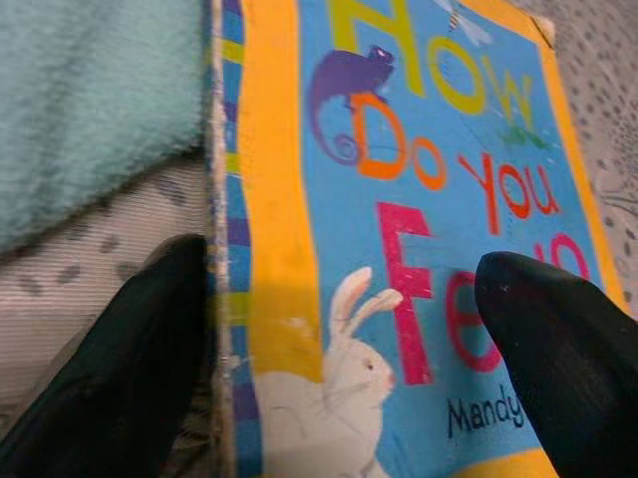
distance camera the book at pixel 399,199 About 0.106 m.
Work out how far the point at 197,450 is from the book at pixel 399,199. About 0.074 m.
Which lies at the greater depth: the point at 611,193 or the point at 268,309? The point at 611,193.
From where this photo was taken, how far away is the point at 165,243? About 0.091 m.
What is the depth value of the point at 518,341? About 0.082 m.
